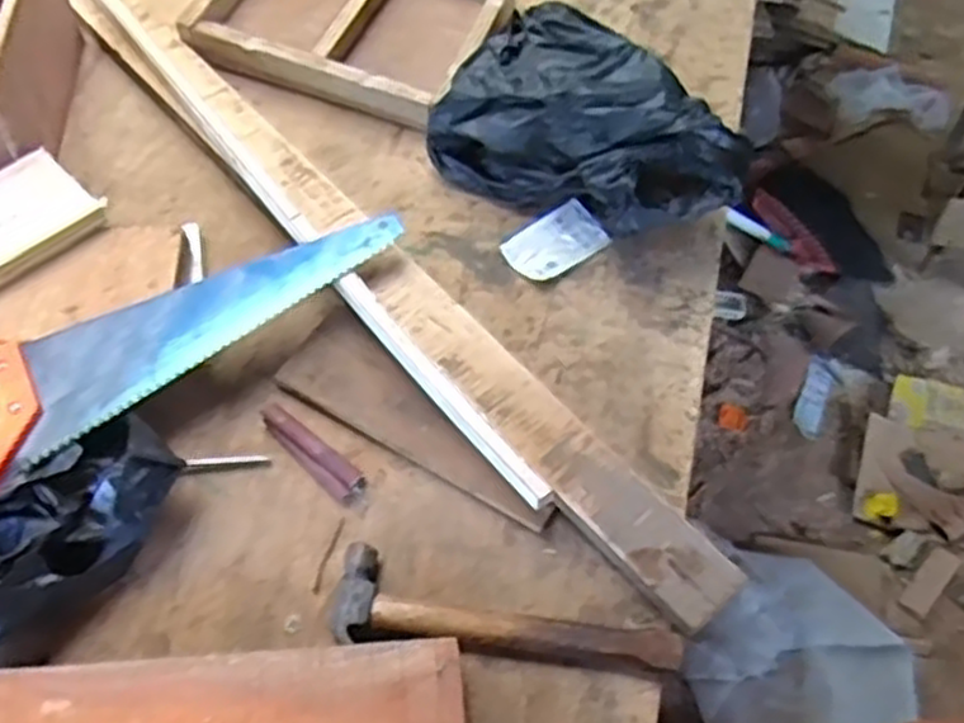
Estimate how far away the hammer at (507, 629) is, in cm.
65.3
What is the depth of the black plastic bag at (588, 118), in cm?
83.2
